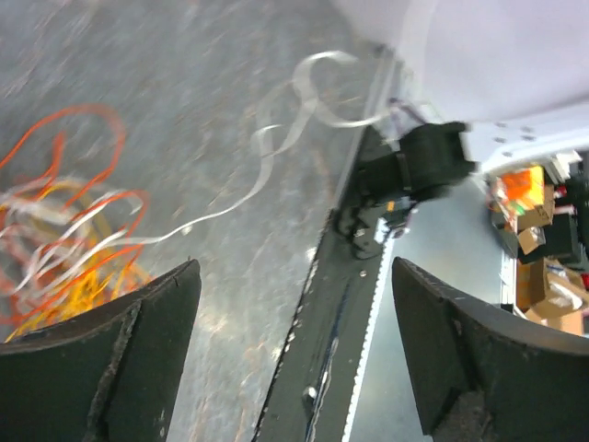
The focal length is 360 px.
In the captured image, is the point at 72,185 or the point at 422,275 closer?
the point at 422,275

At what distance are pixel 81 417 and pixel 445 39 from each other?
0.724m

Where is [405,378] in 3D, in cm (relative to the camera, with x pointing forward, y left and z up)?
(49.8, -14.6, -21.7)

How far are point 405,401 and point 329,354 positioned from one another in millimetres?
160

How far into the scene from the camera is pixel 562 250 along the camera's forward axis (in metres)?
2.789

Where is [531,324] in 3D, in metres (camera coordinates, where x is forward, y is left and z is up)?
(0.083, -0.054, -0.024)

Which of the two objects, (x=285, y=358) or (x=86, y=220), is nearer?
(x=86, y=220)

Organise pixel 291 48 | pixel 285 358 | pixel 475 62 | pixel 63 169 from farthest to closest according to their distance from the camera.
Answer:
pixel 475 62 > pixel 291 48 > pixel 285 358 > pixel 63 169

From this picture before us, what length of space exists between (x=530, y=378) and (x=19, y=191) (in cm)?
31.3

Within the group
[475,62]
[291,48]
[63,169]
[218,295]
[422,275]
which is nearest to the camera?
[422,275]

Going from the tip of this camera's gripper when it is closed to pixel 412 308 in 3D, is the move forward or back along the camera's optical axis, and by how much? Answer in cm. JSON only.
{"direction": "back", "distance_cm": 2.9}

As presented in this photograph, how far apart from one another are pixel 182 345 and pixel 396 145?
1.767 ft

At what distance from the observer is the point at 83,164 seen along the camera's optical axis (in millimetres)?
286

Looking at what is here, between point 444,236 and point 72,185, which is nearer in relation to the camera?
point 72,185

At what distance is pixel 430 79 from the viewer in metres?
0.701

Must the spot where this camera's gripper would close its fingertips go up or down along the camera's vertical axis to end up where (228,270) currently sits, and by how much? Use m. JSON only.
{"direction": "down", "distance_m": 0.028}

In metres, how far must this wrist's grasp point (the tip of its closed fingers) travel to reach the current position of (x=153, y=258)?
0.201

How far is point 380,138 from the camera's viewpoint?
570 millimetres

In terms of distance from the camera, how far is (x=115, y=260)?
0.942ft

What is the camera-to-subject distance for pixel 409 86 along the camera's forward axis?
2.257ft

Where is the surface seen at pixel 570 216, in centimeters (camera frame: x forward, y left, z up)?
(293.6, -222.0, 4.1)

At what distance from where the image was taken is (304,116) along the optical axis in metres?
0.473

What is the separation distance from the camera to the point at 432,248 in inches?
24.28

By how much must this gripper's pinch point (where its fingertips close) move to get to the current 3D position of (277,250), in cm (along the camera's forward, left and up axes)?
(25.0, 2.3, -1.2)

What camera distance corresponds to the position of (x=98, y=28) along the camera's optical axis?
1.036 feet

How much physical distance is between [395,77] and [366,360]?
19.47 inches
